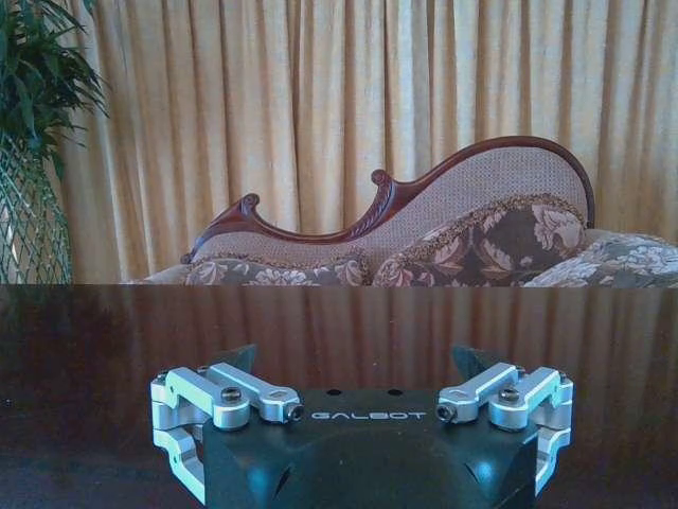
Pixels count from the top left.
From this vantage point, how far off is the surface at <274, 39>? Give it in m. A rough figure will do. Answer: about 2.2 m
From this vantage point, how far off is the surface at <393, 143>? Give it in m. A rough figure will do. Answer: about 2.2 m
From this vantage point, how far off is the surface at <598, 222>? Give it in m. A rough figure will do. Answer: about 2.1 m
